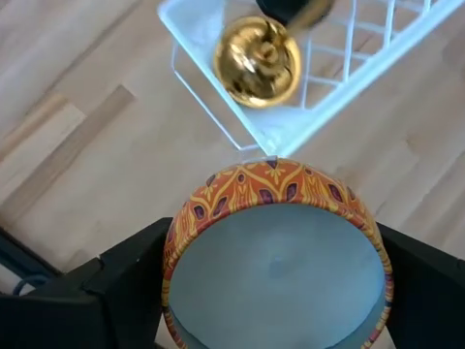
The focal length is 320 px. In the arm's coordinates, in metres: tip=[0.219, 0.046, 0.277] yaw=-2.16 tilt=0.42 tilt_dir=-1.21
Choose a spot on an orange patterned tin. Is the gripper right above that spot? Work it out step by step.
Orange patterned tin: at (272, 254)
Going straight down, the gripper lands at: (268, 232)
Offset right in the image ≈ -0.006 m
Offset up in the image ≈ -0.003 m
Image right, in the arm's axes = (cos(yaw), sin(yaw)) = (cos(-2.16), sin(-2.16)) = (-0.556, -0.831)
Image up, in the arm's axes = (-sin(yaw), cos(yaw)) = (0.831, -0.556)
Move = offset right × image right + offset up × image up = -0.006 × (-0.556, -0.831) + (-0.003) × (0.831, -0.556) = (0.001, 0.007) m
Target = tip + move = (0.219, 0.046) + (0.001, 0.007) = (0.220, 0.053) m
Length of the move = √(0.001² + 0.007²) = 0.007 m
Lined up (within 0.02 m)? 0.007 < 0.02, so yes
